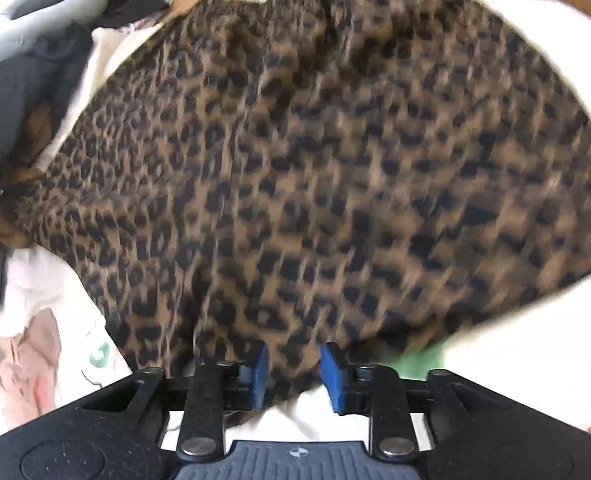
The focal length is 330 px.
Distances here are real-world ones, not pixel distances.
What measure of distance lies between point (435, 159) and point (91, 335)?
31.1 centimetres

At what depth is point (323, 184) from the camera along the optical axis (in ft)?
0.69

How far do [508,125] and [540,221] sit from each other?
0.234 ft

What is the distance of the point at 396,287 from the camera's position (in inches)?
6.82

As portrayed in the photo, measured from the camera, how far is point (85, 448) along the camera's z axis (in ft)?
0.15

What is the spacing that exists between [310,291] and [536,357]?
135 millimetres

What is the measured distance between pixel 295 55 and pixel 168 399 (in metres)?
0.28

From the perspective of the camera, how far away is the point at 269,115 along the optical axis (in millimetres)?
249

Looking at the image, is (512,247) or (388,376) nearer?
(388,376)

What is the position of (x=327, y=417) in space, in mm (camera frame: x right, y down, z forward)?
(18, 100, 172)

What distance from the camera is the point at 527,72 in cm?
18.9

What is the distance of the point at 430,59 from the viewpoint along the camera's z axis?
22.1 centimetres

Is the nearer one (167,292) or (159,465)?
(159,465)

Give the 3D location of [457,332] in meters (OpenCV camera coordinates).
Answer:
(0.086, 0.048, 0.160)

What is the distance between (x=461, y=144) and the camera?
19.0 centimetres

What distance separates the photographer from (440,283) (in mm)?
165

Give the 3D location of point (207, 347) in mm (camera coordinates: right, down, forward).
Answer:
(-55, 66, 198)

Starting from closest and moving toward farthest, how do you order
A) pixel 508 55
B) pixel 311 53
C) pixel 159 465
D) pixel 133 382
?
1. pixel 159 465
2. pixel 133 382
3. pixel 508 55
4. pixel 311 53

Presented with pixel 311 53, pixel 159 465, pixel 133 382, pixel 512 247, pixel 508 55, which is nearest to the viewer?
pixel 159 465

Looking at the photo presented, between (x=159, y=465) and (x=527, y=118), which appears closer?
(x=159, y=465)

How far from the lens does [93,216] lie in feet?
0.95

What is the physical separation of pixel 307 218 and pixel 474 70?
0.17 metres

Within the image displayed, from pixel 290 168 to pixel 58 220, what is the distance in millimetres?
281
